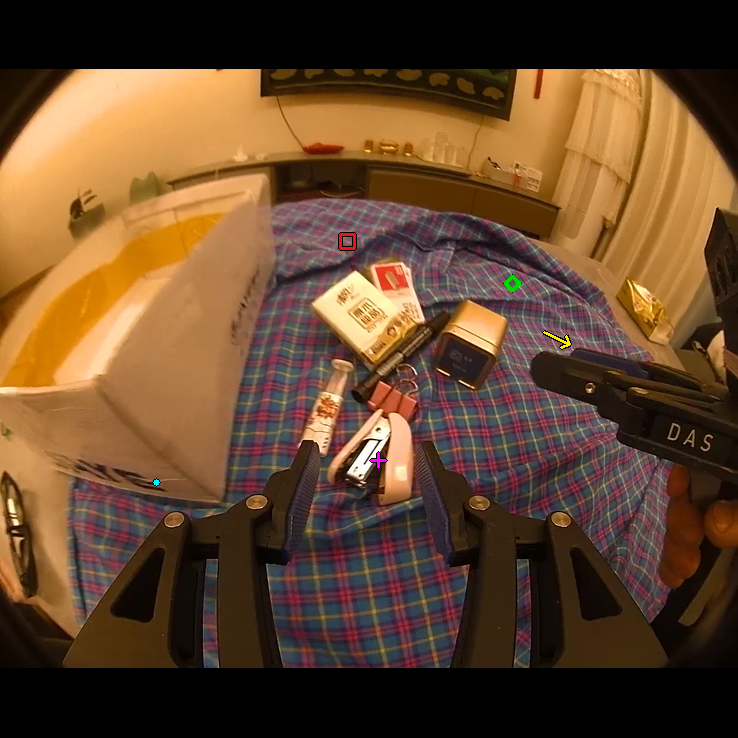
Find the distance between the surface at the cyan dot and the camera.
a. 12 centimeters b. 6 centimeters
a.
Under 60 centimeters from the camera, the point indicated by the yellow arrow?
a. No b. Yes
b.
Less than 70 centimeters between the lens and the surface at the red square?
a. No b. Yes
b.
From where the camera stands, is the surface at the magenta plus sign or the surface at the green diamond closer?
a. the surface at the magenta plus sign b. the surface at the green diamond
a.
